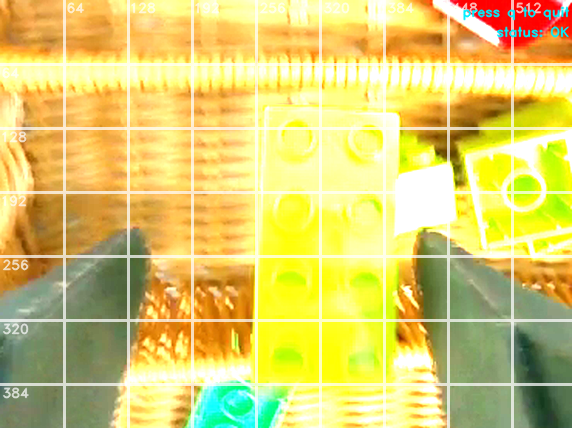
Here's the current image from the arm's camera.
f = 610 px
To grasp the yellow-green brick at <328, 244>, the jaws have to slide right.
